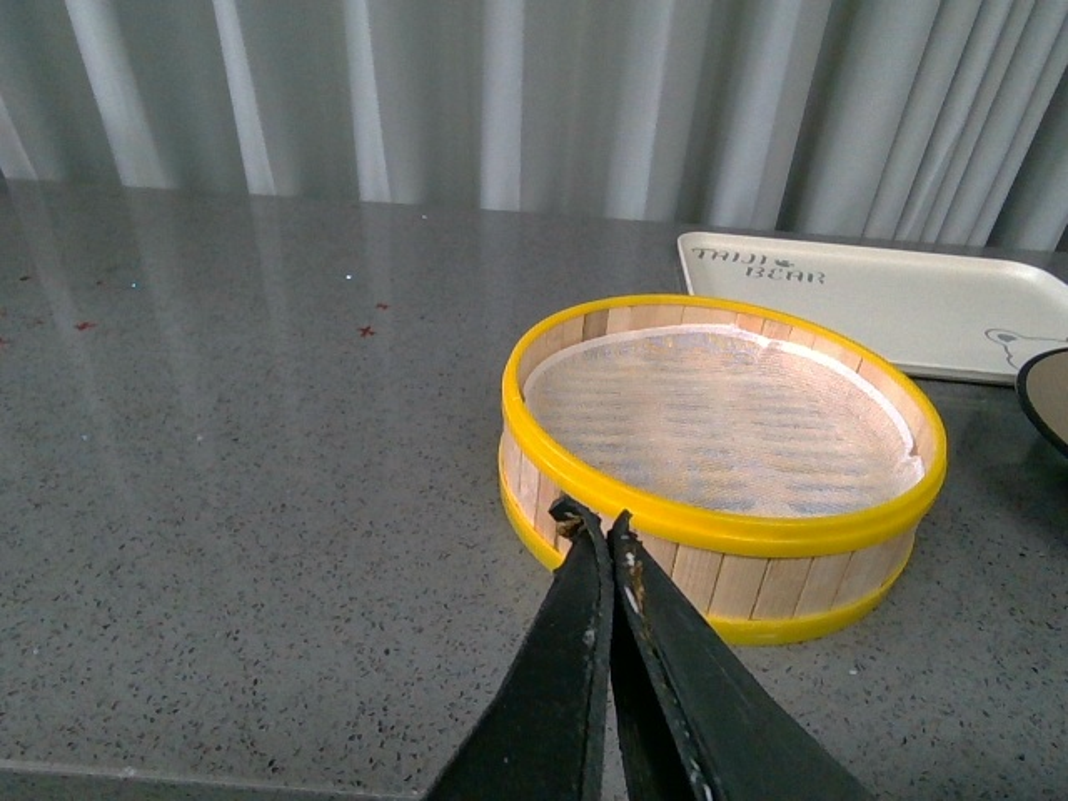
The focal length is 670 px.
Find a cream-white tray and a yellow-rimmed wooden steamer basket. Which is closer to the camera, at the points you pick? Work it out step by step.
Cream-white tray: pixel (965, 317), depth ≈ 59.3 cm
Yellow-rimmed wooden steamer basket: pixel (780, 466), depth ≈ 34.1 cm
Compare the depths: 34.1 < 59.3
Closer: yellow-rimmed wooden steamer basket
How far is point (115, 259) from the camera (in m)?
0.597
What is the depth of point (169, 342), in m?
0.470
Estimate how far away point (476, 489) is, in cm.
35.4
